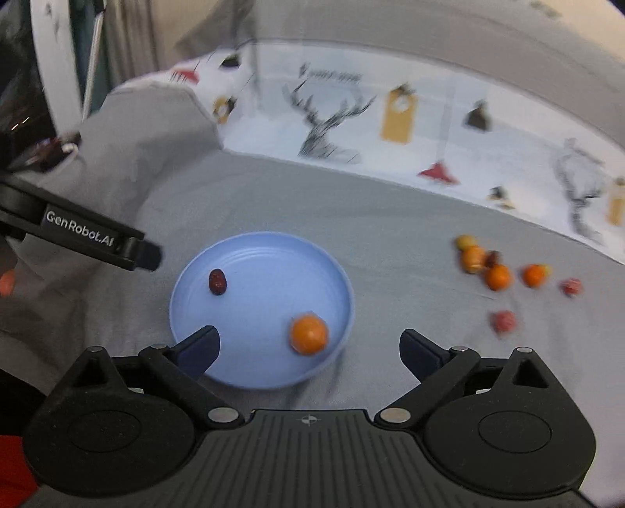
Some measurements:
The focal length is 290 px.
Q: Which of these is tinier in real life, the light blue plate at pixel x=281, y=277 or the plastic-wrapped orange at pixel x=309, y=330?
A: plastic-wrapped orange
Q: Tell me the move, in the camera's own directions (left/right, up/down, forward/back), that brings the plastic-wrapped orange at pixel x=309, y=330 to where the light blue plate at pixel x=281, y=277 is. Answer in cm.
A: 3.4 left, 4.8 up, 7.1 forward
